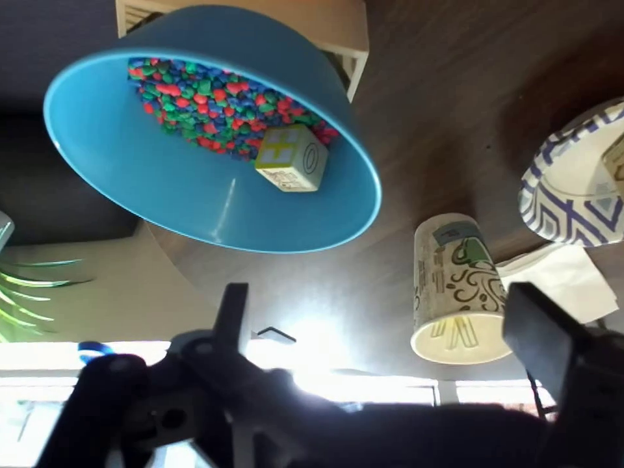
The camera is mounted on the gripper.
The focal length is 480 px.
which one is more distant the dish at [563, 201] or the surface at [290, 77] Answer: dish at [563, 201]
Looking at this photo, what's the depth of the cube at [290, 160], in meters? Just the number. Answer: 0.27
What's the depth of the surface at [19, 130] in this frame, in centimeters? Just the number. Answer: 115
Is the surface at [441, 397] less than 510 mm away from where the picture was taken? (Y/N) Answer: N
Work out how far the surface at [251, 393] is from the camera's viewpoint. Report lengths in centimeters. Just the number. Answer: 9
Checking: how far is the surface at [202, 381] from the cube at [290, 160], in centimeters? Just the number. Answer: 18
